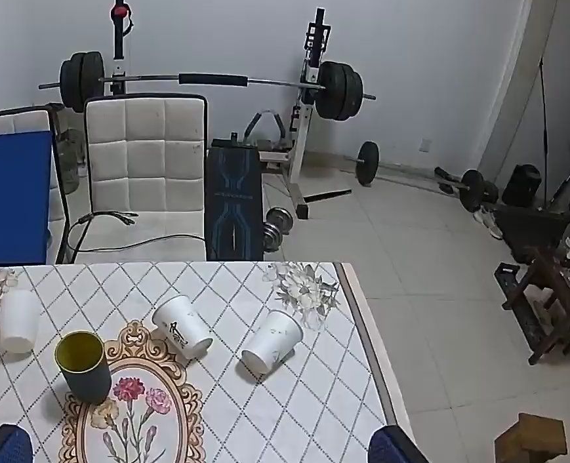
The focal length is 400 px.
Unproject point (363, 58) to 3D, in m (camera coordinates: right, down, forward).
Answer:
(0.636, -1.300, 2.868)

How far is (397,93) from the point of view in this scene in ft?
10.186

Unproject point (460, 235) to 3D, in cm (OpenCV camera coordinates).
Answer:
(146.8, -2.4, 322.3)

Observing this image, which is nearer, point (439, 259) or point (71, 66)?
point (71, 66)

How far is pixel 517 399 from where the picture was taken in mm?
1993

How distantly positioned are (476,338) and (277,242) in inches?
53.84

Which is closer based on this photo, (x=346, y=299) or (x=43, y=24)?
(x=346, y=299)

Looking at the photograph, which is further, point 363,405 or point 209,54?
point 209,54

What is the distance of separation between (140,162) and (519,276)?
2833 millimetres

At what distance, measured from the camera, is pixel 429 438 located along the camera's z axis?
5.536ft

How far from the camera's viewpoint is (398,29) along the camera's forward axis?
274.9cm

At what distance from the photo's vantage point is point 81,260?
4.456ft

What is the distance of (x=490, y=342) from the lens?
2.311 m

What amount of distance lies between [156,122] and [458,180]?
3070mm

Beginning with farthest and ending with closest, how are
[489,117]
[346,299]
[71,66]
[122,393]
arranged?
[489,117], [71,66], [346,299], [122,393]

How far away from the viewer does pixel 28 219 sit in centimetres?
121.2

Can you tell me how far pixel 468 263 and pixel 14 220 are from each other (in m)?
2.916

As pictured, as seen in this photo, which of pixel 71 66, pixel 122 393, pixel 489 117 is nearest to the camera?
pixel 122 393

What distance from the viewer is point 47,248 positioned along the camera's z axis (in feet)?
4.157

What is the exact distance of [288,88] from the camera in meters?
2.948

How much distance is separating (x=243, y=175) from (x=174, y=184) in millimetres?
919

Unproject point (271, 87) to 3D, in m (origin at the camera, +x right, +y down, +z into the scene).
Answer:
(-0.055, -1.065, 2.917)

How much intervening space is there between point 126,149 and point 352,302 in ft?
3.513
